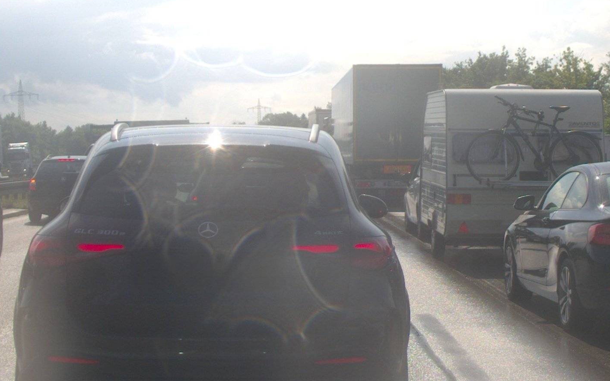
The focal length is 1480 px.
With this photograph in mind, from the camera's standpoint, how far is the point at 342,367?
20.7 ft

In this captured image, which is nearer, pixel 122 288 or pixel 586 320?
pixel 122 288

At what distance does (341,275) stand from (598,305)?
19.7ft

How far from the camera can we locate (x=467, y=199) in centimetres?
1956

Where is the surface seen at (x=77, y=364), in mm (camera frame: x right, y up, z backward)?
(-966, -733, -6287)

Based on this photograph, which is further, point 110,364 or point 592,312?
point 592,312

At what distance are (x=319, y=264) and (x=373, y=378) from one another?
54 cm

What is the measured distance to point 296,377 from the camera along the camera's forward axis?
20.6 ft

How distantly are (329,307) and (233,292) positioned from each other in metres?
0.42

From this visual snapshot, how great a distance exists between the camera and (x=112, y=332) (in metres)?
6.34

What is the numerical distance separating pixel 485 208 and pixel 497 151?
0.79 meters

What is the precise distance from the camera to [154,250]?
6.33 meters

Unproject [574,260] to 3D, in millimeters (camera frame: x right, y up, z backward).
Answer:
(2250, -583, -12391)

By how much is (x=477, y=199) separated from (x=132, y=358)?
13.5 metres

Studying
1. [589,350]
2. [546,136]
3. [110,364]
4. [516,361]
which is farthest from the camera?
[546,136]

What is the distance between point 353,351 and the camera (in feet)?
21.2

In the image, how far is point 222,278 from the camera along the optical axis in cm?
646

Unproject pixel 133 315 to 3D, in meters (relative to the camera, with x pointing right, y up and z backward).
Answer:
(-0.74, -0.53, -6.37)

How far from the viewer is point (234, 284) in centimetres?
648

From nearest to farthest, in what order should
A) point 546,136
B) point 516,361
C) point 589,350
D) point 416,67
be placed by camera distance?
point 516,361, point 589,350, point 546,136, point 416,67

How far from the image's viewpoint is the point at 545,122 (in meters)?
19.6

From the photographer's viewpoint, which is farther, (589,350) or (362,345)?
(589,350)

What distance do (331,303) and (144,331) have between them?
2.64 ft
